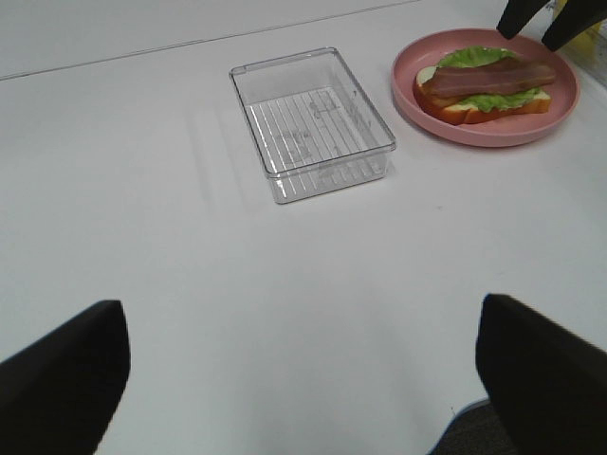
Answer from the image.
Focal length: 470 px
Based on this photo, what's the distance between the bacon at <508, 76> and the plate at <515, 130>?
Roughly 6.6 cm in a straight line.
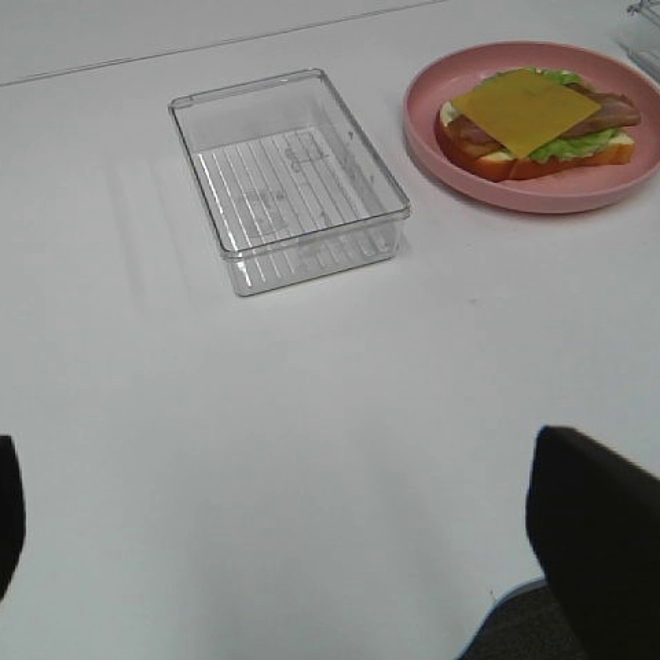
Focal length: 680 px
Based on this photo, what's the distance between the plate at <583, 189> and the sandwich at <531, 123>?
Roughly 6.5 cm in a straight line.
